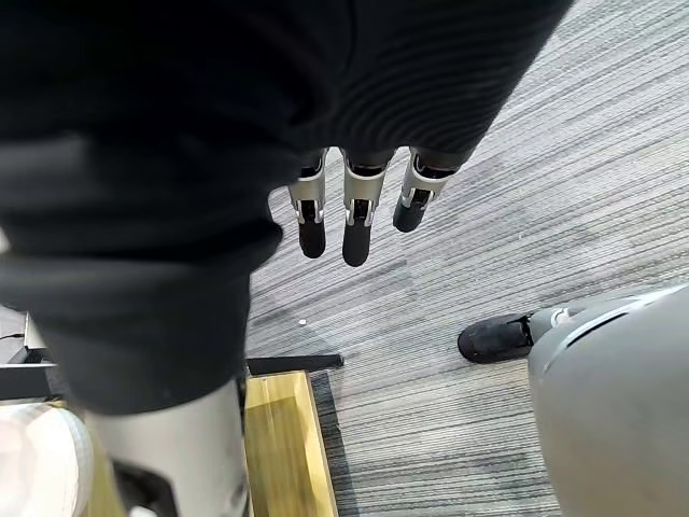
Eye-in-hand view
Q1. the spot at pixel x=431, y=321 or the spot at pixel x=467, y=111 nearer to camera
Return JSON.
A1. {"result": "spot at pixel x=467, y=111"}

Q2. Tell me how far into the scene the spot at pixel x=426, y=113 sits, measured from the camera. Answer in metres. Return JSON.
A2. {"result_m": 0.065}

Q3. How far from the spot at pixel x=395, y=253 is the spot at pixel x=327, y=443 (metres)? Return JSON.
A3. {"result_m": 0.390}

Q4. What's the distance to the spot at pixel x=327, y=443 from the camera position (metres)? Return JSON.
A4. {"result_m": 0.630}

Q5. Are the camera and the spot at pixel x=368, y=487 separated by more than 0.9 metres? Return JSON.
A5. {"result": false}

Q6. How far is it from the spot at pixel x=368, y=487 over to the spot at pixel x=431, y=321 (metres)? Return JSON.
A6. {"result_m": 0.315}

